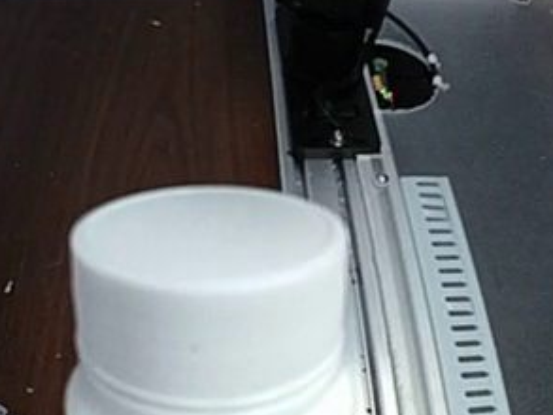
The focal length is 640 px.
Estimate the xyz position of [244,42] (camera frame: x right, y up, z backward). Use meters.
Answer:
(-0.029, 0.152, -0.573)

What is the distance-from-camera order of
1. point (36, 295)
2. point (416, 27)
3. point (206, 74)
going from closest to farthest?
point (36, 295) → point (206, 74) → point (416, 27)

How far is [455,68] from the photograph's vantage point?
56.8 cm

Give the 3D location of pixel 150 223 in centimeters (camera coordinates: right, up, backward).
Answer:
(-1.2, -0.2, -6.1)

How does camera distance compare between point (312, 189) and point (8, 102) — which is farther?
point (8, 102)

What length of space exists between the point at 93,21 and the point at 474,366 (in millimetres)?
459

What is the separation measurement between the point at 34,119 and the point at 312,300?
1.588 feet

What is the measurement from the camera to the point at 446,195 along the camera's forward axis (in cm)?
46.7

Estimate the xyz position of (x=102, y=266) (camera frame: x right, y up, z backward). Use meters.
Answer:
(-0.015, -0.005, -0.054)

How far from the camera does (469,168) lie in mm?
486

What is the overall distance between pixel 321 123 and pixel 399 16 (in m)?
0.198

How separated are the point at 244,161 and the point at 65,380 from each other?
0.693 feet

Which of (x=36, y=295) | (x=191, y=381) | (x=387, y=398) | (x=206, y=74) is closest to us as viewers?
(x=191, y=381)

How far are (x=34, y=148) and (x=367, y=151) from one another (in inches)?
10.19

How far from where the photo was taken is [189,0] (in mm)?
614

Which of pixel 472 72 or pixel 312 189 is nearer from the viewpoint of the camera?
pixel 312 189

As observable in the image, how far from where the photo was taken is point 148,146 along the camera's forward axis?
1.573 ft

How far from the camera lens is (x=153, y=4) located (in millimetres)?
607

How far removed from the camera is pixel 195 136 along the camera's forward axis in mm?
491

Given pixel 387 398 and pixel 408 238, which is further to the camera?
pixel 408 238

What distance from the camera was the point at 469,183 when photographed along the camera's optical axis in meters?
0.475

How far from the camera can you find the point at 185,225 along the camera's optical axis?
6.2cm

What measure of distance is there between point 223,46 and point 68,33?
15.1cm
